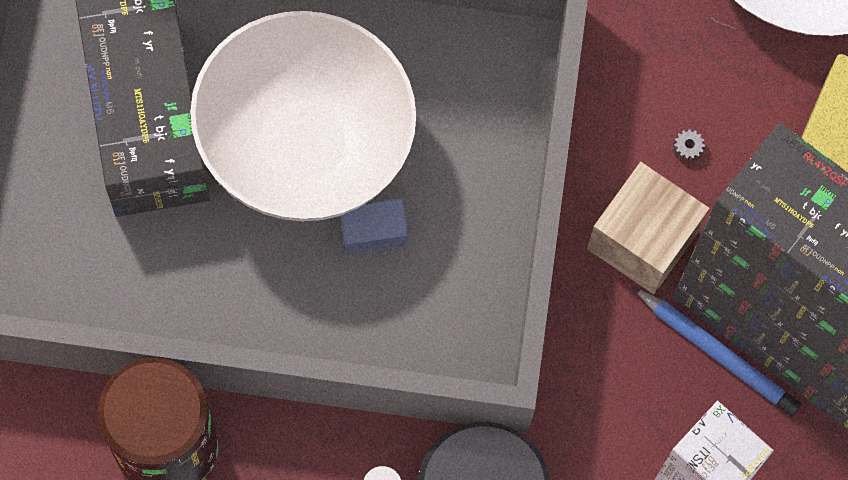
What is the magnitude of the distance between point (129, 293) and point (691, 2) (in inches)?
17.01

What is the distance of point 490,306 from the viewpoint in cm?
166.1

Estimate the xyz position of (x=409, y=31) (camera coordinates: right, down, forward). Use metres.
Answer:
(-0.010, -0.142, 1.713)

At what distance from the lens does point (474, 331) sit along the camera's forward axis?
165.6 centimetres

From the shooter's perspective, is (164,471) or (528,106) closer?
(164,471)

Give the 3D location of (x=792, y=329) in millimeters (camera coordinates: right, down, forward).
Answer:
(228, 55, 1553)

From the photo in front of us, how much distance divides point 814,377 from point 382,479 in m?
0.29

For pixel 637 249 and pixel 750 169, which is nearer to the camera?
pixel 750 169

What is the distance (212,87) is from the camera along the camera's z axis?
163.6 centimetres

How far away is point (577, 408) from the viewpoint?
1.65 meters

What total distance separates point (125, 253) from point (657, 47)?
15.24 inches

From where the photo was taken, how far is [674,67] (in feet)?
5.62

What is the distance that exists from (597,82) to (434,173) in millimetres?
129

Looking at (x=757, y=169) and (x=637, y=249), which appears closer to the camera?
(x=757, y=169)

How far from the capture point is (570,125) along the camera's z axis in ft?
5.32

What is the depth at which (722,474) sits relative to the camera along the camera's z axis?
1441mm

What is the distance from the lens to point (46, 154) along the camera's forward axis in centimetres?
168.4
